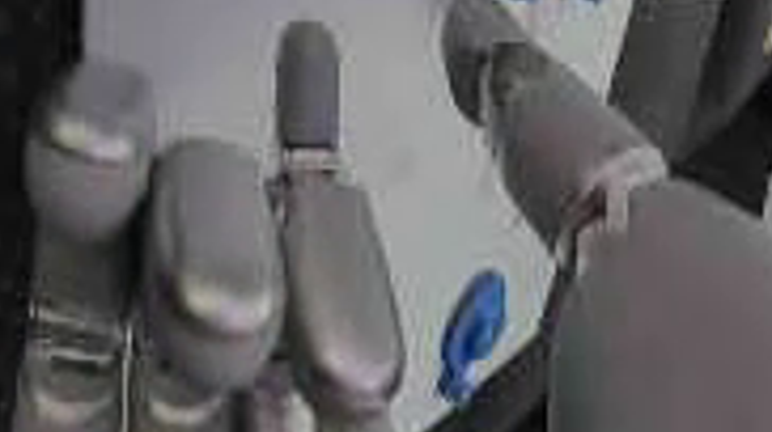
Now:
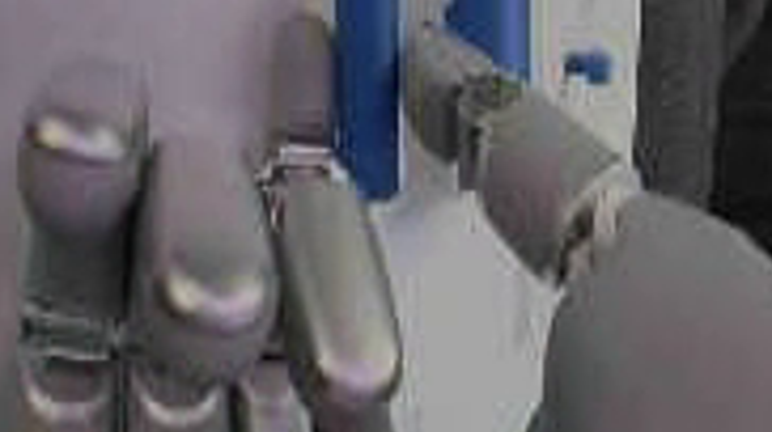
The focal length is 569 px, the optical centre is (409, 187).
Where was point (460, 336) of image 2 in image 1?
[444, 135]
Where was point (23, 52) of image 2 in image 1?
out of view
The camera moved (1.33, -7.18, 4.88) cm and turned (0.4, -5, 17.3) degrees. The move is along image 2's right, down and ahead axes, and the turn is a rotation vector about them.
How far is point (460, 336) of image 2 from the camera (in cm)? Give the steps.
In image 1: (444, 135)
Lens distortion: too large to triangulate
Estimated depth ~ 21.7 cm
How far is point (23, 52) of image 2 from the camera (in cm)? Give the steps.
In image 1: out of view, so can't triangulate
Estimated depth ~ 8.7 cm
